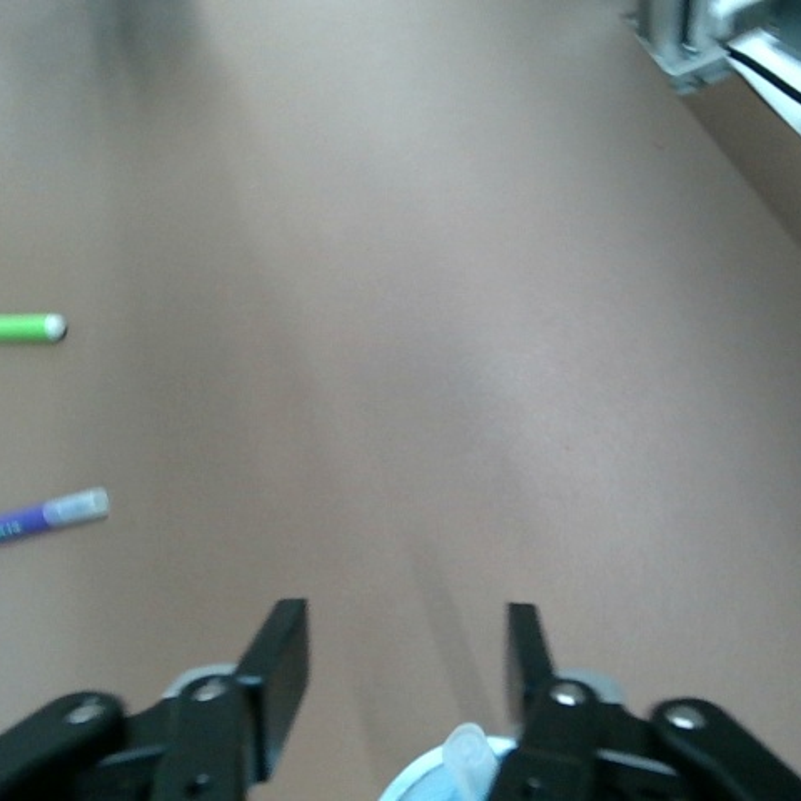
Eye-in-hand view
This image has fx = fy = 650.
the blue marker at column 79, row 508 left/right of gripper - left
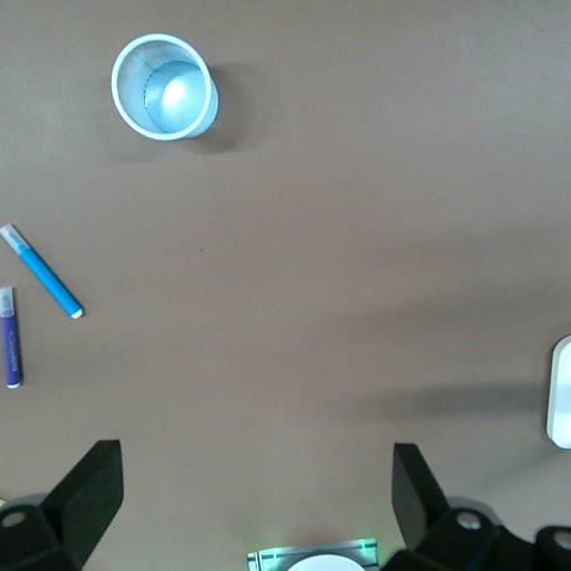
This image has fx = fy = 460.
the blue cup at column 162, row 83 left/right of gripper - left
